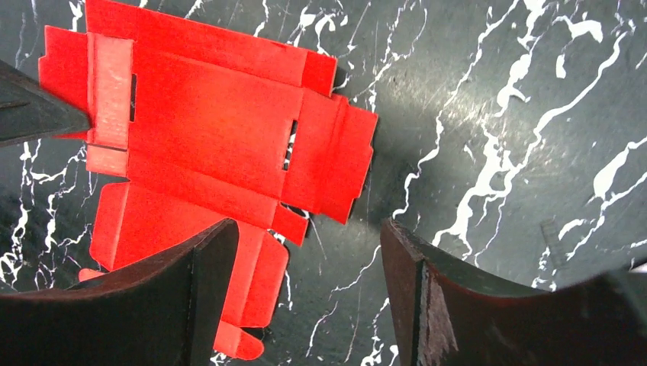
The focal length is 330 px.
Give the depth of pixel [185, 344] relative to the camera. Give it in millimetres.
93mm.
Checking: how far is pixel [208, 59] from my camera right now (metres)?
0.217m.
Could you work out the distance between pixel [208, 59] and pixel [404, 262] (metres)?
0.185m.
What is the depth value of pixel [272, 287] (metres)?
0.244m.
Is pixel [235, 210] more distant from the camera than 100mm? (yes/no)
Yes.
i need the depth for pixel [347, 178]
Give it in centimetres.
21.1cm.
